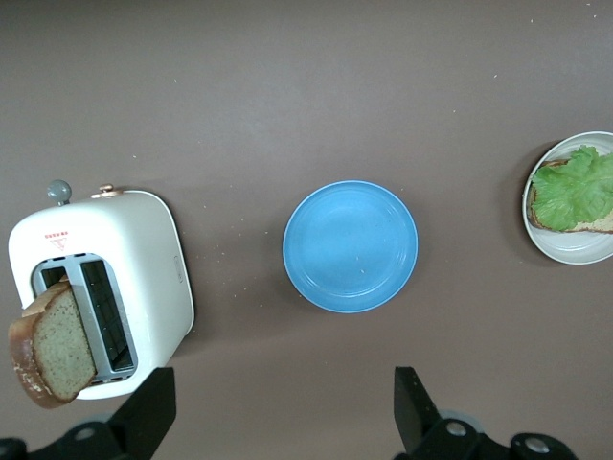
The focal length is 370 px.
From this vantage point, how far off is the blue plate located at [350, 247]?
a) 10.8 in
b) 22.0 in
b

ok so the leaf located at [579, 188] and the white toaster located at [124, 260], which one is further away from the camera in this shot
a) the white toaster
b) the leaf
b

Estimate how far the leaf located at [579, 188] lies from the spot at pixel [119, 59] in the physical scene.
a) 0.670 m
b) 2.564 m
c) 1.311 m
a

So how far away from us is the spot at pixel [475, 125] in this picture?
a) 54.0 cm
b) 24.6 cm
a

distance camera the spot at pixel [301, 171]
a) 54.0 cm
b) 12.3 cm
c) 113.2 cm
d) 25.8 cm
a

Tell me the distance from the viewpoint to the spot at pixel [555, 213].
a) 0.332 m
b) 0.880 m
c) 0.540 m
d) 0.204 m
c

